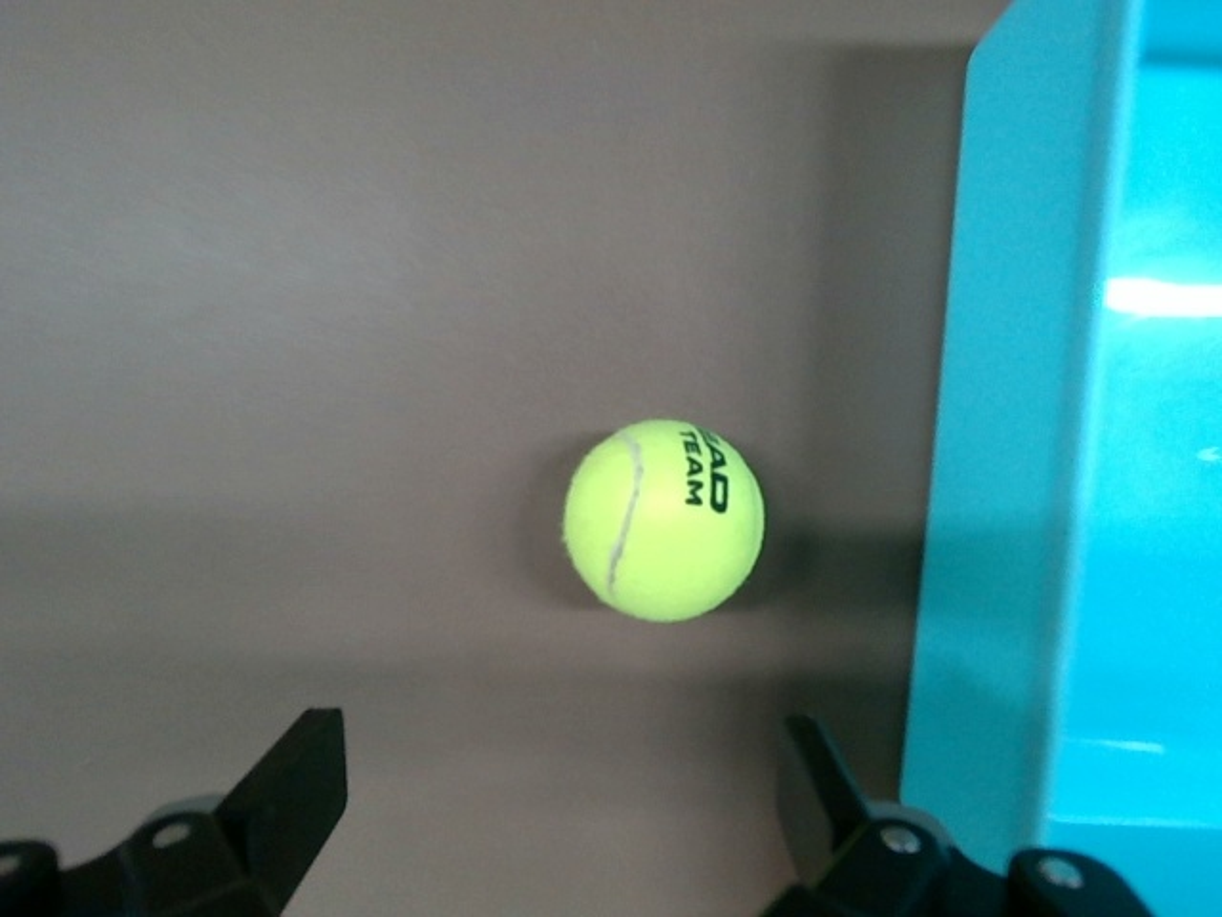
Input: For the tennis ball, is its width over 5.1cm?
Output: Yes.
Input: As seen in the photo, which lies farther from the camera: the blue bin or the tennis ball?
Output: Checking the blue bin against the tennis ball, the farther from the camera turns out to be the blue bin.
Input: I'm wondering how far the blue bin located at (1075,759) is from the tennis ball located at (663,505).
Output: Straight-line distance, the tennis ball located at (663,505) to the blue bin located at (1075,759): 21.5cm.
